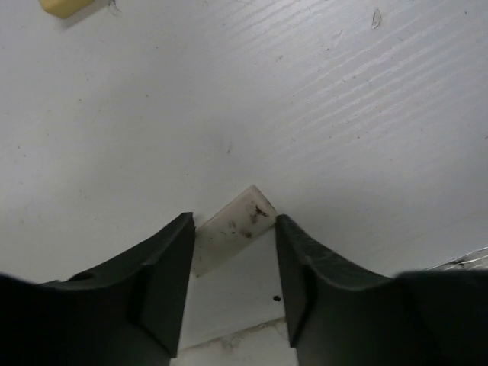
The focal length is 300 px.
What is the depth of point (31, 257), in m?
0.184
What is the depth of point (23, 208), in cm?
17.7
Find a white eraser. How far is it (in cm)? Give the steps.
Pixel: (249, 215)
Edge pixels: (214, 217), (241, 250)
Size in pixels = √((241 − 214)² + (250 − 217)²) = 43 px
True size ≈ 2.3 cm
Depth = focal length × true size ÷ size in pixels = 300 × 2.3 ÷ 43 = 16.0 cm
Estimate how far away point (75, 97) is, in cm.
15.5
